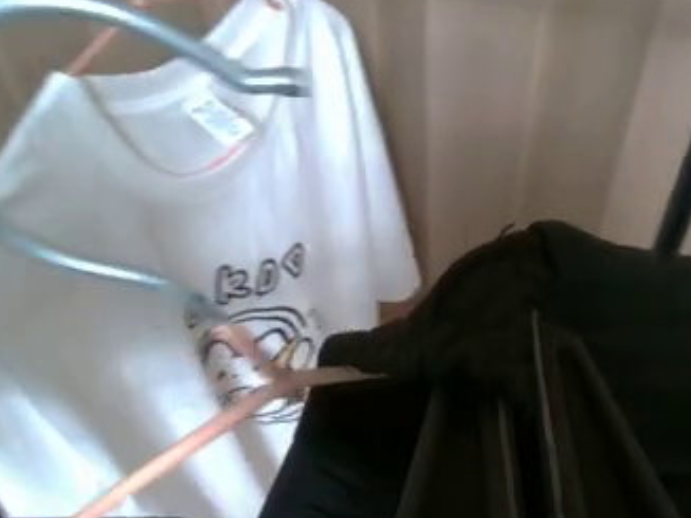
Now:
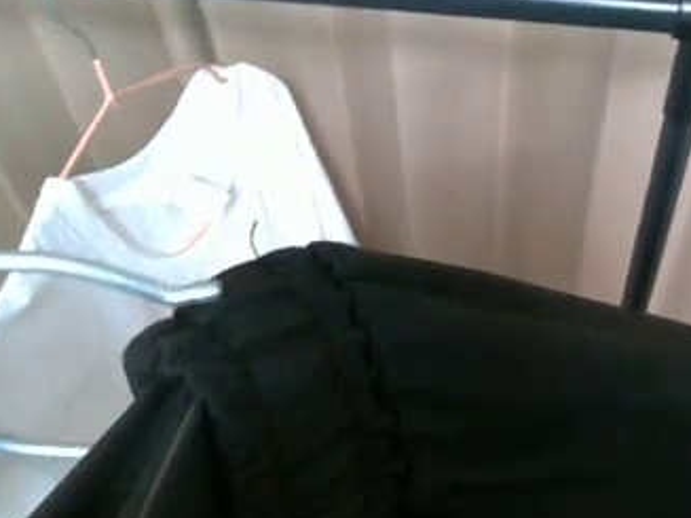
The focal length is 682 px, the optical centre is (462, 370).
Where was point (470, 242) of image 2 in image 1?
[489, 198]
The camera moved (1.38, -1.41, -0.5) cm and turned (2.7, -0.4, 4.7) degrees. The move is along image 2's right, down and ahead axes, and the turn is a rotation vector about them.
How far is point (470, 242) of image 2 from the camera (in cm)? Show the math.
Match in image 1: (489, 198)
Lens distortion: small
Without the rotation = (489, 198) rotated by (-2.7, 0.4, -4.7) degrees = (481, 230)
Shift in y = 230 - 242 = -12 px
Pixels from centre = 230 - 370 = -140 px
Depth = (focal length × move down - pixels from centre × move ahead) / shift = (682 × (-1.41) - (-140) × (-0.5)) / (-12) = (-961.62 - 70) / (-12) = -1031.62 / (-12) = 86.0 cm
